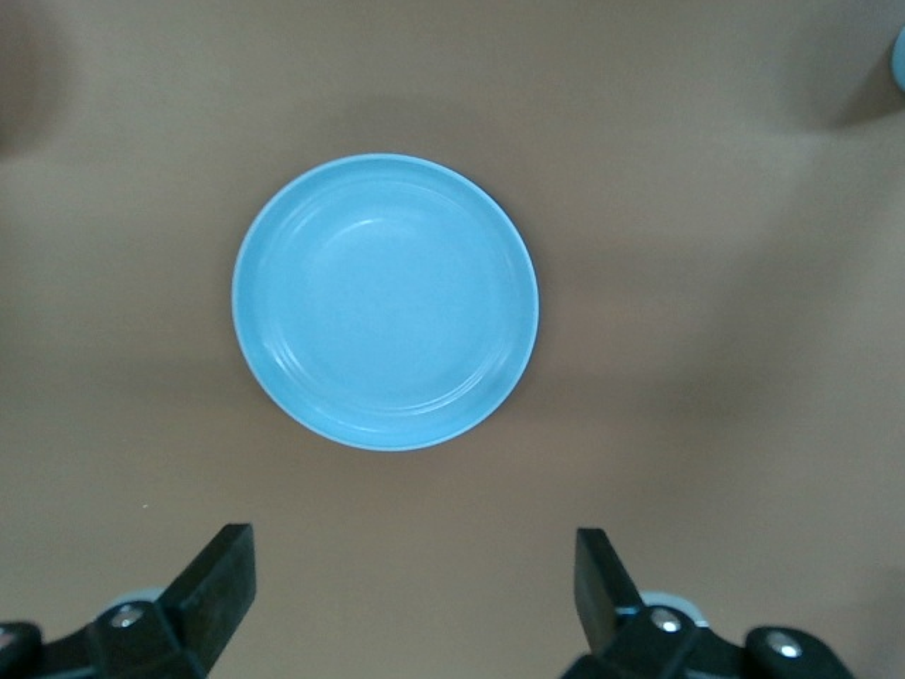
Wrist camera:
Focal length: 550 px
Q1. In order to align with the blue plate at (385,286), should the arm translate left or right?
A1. left

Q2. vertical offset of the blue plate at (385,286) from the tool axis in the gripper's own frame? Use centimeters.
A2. 7 up

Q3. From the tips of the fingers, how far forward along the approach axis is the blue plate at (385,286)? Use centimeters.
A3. 22

